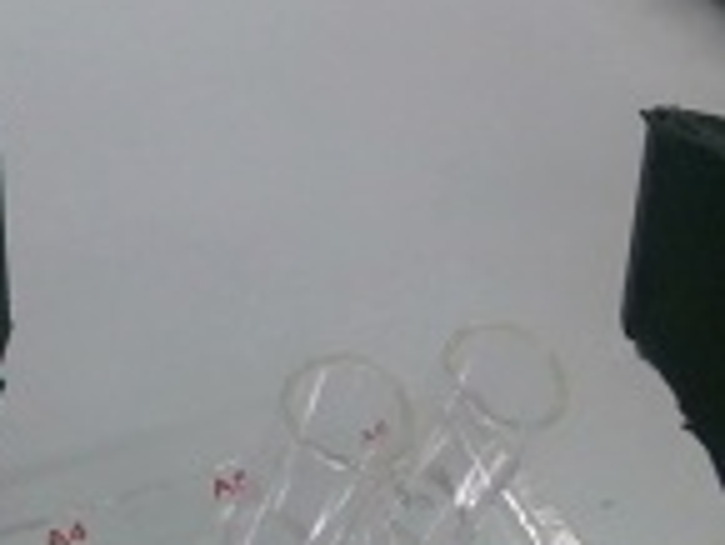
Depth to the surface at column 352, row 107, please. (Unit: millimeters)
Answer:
about 322 mm
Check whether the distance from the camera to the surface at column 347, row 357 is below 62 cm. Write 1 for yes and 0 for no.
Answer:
1
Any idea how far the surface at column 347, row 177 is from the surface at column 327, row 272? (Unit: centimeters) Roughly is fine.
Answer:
about 4 cm
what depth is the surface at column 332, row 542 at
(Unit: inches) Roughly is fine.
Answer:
about 9 in
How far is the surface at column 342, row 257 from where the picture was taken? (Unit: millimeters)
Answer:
about 283 mm
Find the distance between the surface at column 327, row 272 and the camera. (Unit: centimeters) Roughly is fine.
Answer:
about 28 cm
